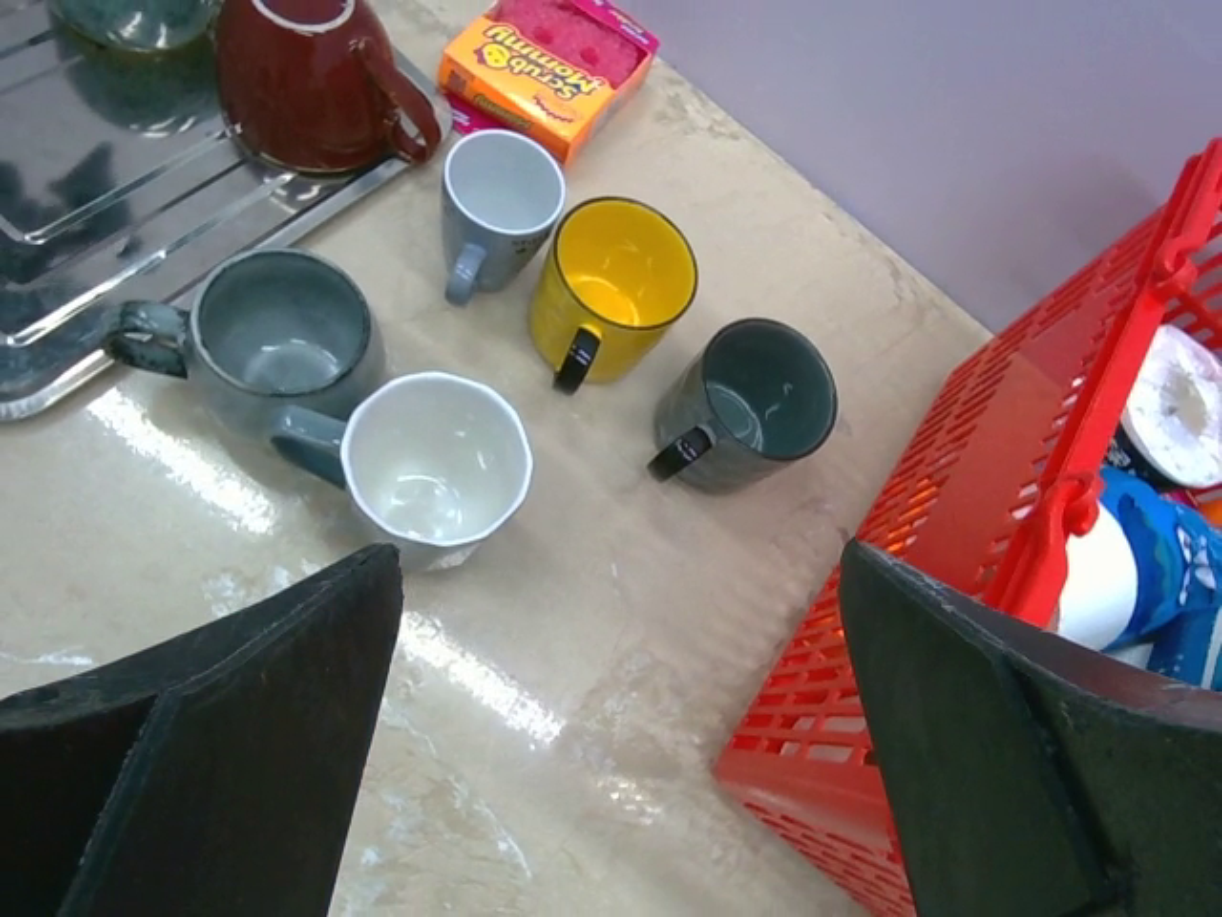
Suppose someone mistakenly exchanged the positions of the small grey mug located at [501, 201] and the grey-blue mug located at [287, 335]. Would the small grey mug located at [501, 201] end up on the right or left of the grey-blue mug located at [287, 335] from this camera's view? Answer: left
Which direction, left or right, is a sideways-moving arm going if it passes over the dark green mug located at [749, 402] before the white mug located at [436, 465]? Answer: left
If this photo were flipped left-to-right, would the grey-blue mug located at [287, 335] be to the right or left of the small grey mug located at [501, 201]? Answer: right
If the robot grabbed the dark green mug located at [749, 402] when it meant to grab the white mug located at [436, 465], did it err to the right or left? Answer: right
